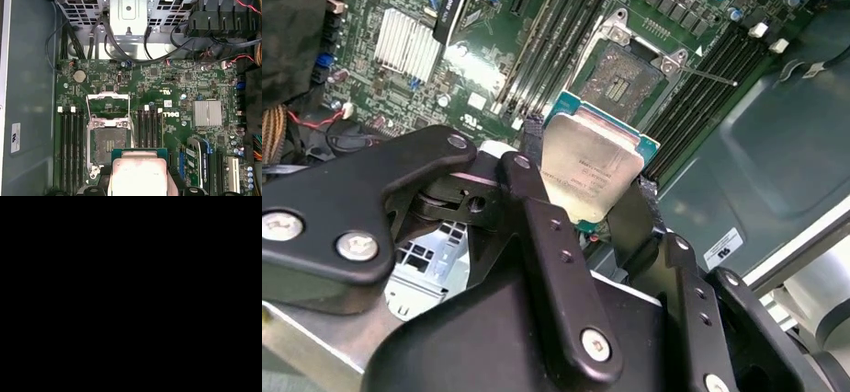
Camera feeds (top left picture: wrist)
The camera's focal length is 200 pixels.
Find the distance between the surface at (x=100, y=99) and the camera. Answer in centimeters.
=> ~32.1 cm
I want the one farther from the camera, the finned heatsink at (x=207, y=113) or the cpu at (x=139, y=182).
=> the finned heatsink
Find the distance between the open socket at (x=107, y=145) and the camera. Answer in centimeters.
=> ~31.4 cm
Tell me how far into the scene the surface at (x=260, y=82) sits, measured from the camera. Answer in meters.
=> ~0.274 m
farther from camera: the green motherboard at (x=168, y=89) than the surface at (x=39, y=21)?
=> yes
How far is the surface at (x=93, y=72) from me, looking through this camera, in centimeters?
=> ~32.4 cm
